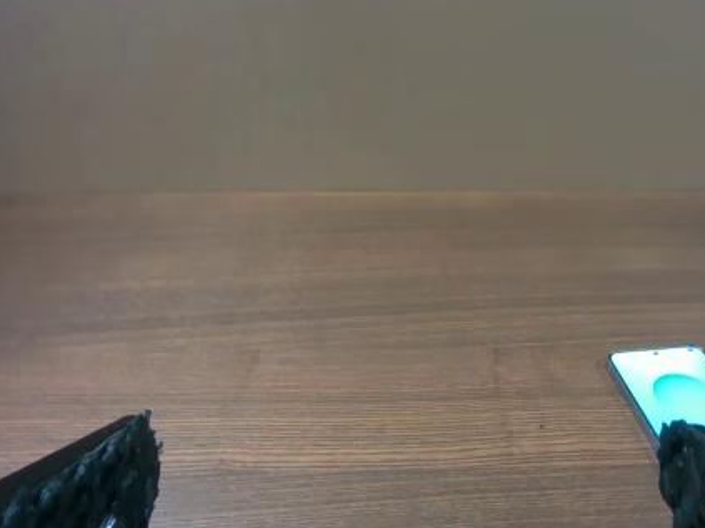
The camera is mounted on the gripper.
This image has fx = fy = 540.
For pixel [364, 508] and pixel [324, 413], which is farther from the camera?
Pixel [324, 413]
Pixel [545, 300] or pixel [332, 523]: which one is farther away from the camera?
Pixel [545, 300]
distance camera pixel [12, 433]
0.344 meters
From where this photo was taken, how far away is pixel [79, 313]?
0.451 meters
